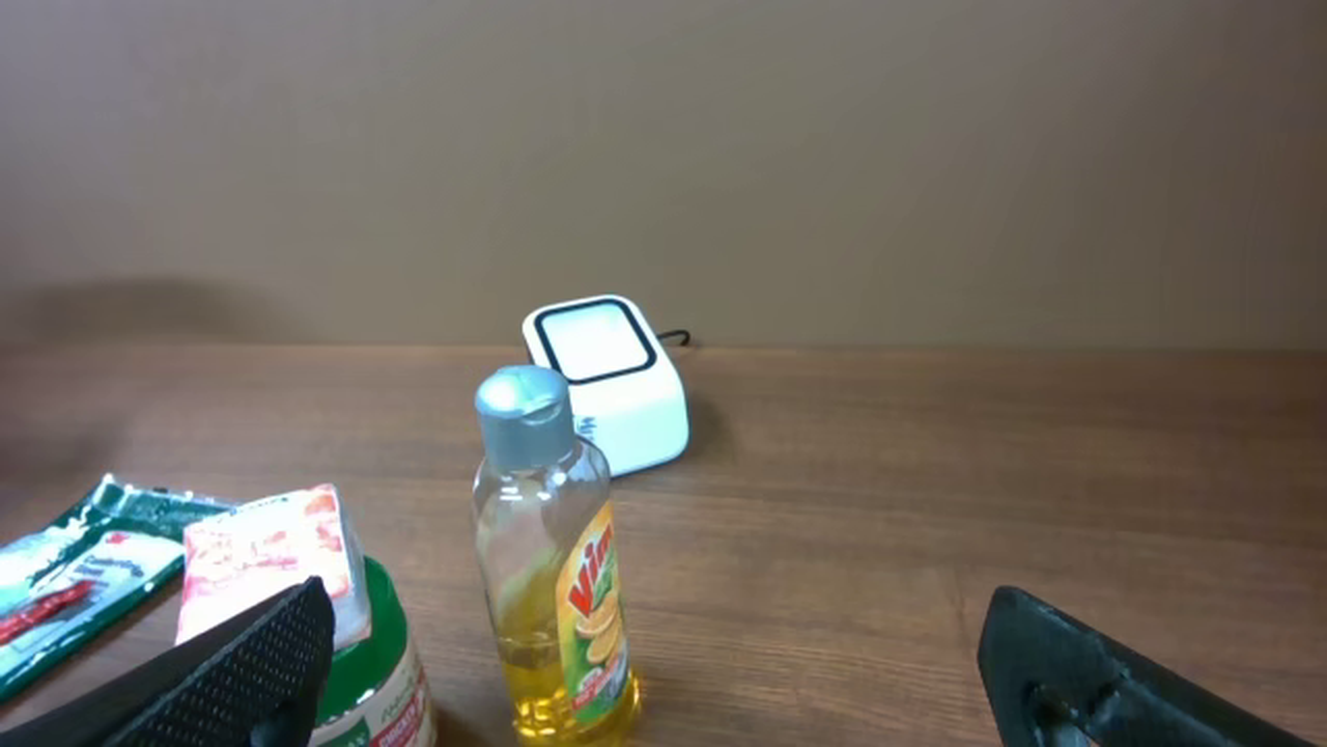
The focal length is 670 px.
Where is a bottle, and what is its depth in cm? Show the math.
Position in the image: (546, 546)
Endpoints: (481, 567), (617, 548)
Apparent span = sqrt((617 - 481)**2 + (567 - 548)**2) = 137 px
Real span ~ 4.9 cm
Distance from the camera = focal length * real span / apparent span = 670 * 4.9 / 137 = 24.0 cm
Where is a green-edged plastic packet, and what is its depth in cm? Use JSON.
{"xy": [86, 569], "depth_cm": 38.5}
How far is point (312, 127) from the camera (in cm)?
61.2
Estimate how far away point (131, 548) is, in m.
0.397
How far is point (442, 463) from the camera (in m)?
0.490
